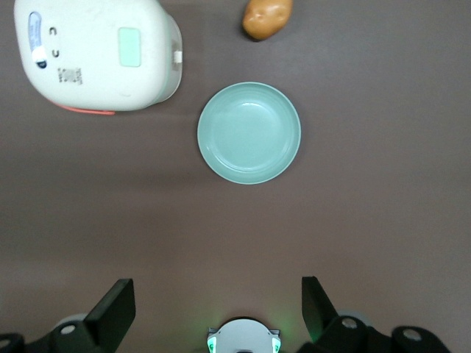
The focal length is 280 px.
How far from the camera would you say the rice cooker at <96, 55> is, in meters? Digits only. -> 0.353
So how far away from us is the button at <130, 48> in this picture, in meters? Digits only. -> 0.351
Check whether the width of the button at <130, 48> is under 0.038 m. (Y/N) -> Y
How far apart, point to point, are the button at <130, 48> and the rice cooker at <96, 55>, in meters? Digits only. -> 0.044
